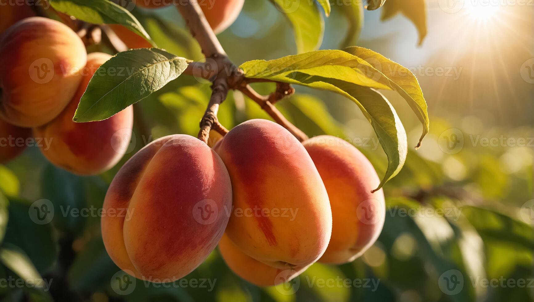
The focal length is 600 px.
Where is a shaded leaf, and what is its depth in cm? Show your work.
Position in the image: (127, 81)
Edge pixels: (72, 120), (175, 55)
Span in pixels = sqrt((175 - 72)^2 + (120 - 55)^2) = 122 px
True span: about 5.4 cm
Depth = focal length * true span / span in pixels = 600 * 5.4 / 122 = 26.6 cm
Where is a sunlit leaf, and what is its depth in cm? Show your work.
Position in the image: (319, 68)
Edge pixels: (242, 64), (388, 80)
Span in pixels = sqrt((388 - 242)^2 + (80 - 64)^2) = 147 px
True span: about 7.5 cm
Depth = focal length * true span / span in pixels = 600 * 7.5 / 147 = 30.6 cm
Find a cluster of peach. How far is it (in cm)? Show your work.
Position in the image: (242, 205)
Edge pixels: (101, 220), (383, 197)
Span in pixels = sqrt((383 - 101)^2 + (220 - 197)^2) = 283 px
True span: about 13.3 cm
Depth = focal length * true span / span in pixels = 600 * 13.3 / 283 = 28.2 cm
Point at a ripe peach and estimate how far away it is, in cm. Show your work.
Position in the image: (275, 196)
Edge pixels: (249, 120), (299, 265)
Span in pixels = sqrt((299 - 249)^2 + (265 - 120)^2) = 153 px
True span: about 7.2 cm
Depth = focal length * true span / span in pixels = 600 * 7.2 / 153 = 28.2 cm
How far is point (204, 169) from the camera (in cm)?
26.9
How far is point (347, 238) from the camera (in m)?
0.317
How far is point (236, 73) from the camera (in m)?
0.319
